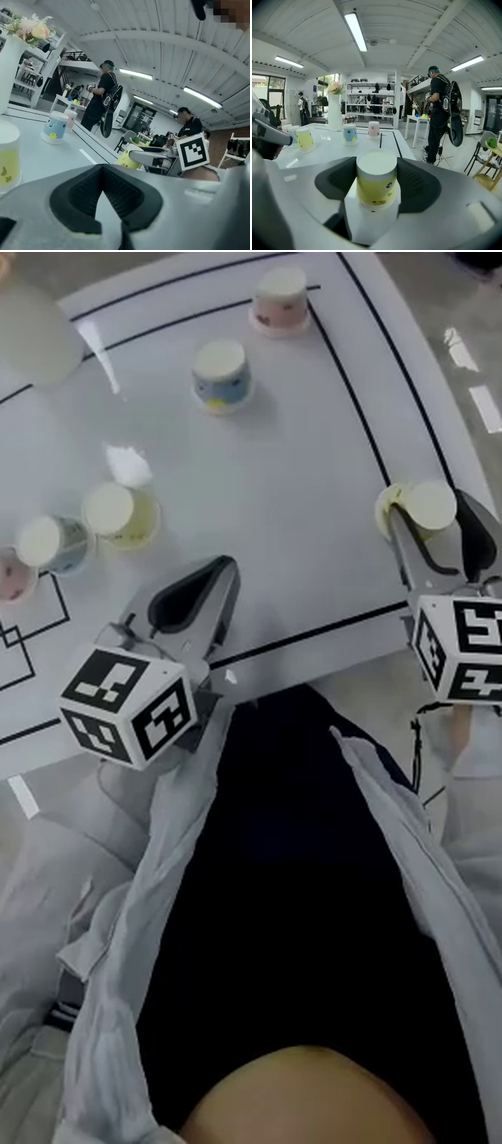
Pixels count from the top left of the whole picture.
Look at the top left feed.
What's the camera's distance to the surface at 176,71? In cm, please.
250cm.
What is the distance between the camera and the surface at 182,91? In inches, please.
132in.
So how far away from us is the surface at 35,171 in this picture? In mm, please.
107mm.
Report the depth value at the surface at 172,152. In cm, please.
22cm.
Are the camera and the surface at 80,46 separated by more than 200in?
No.
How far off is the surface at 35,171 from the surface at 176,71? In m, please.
3.39m.
